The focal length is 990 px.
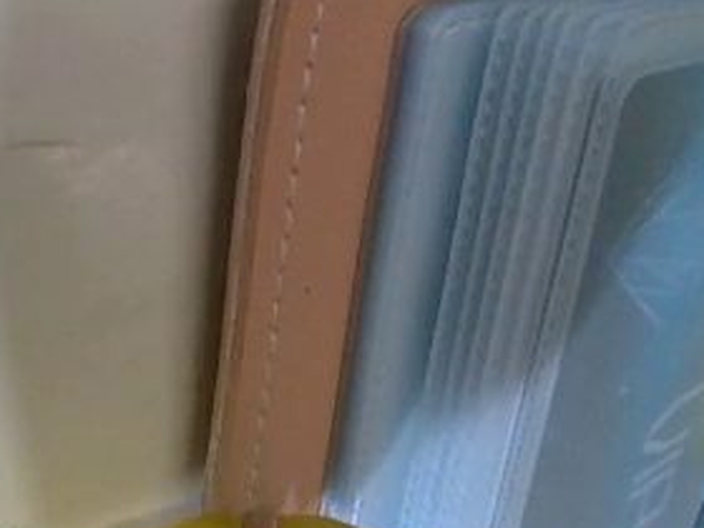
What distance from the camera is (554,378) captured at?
4.01 inches

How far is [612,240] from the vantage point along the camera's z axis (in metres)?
0.098

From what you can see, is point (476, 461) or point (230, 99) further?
point (476, 461)

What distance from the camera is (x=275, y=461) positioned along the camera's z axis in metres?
0.093

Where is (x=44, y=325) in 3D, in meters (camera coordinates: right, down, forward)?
(-0.024, 0.005, 0.074)

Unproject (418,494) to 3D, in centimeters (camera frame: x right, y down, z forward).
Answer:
(0.7, 2.3, 10.3)

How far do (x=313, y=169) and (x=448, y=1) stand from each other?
0.060 feet

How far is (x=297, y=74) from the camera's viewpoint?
0.076 m

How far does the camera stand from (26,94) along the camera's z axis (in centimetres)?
6.5

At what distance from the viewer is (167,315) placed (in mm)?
83

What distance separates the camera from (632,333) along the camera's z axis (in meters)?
0.108

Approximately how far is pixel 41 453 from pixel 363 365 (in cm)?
3.1

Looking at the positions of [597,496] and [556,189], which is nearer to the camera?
[556,189]

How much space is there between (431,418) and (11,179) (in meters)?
0.050

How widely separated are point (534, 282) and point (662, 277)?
2.1 cm

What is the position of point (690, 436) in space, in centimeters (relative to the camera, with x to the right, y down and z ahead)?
(4.2, 2.1, 12.9)

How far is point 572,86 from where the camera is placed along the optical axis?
86 mm

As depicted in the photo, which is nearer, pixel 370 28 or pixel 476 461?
pixel 370 28

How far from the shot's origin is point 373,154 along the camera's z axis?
0.282 ft

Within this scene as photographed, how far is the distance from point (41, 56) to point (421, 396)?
5.2 centimetres

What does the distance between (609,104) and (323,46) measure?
2.8 cm
